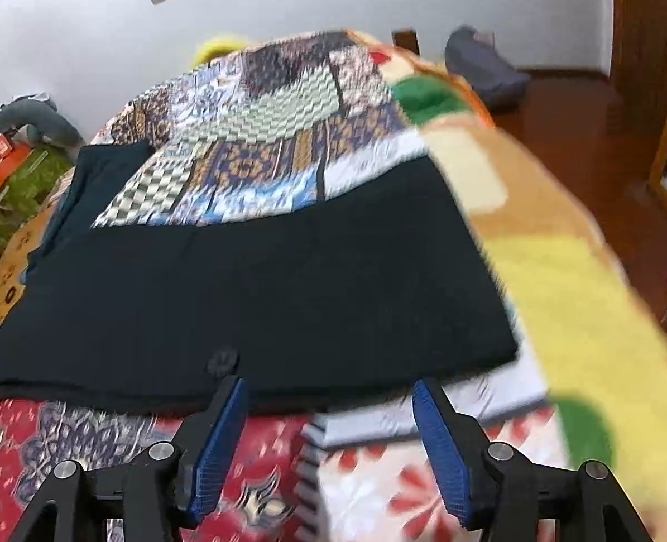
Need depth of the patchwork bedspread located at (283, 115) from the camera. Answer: 52.9 cm.
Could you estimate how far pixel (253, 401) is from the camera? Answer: 15.2 cm.
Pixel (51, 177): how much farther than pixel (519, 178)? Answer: 102.1 cm.
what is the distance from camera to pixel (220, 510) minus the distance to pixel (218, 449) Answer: 4.7 cm.
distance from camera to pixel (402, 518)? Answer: 10.8 cm.
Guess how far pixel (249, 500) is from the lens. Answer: 12.7 cm.
